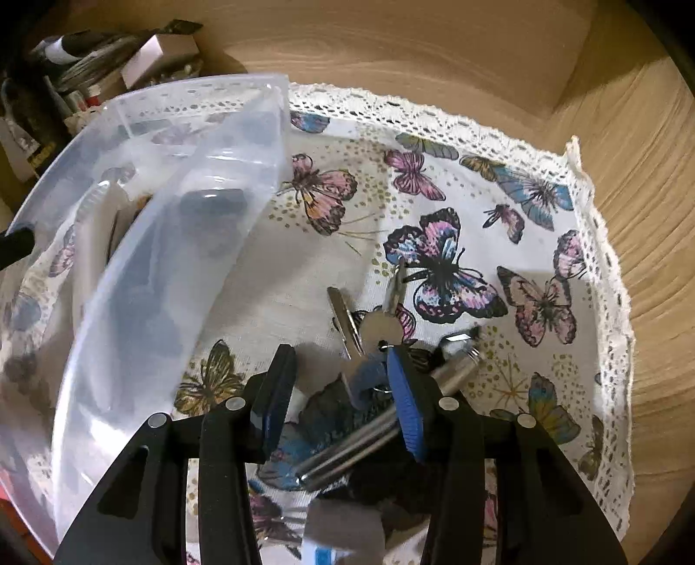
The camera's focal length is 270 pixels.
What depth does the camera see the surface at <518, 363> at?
roughly 126 mm
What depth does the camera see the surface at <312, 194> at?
roughly 166 mm
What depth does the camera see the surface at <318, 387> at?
roughly 119 mm
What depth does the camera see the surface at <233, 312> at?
roughly 130 mm
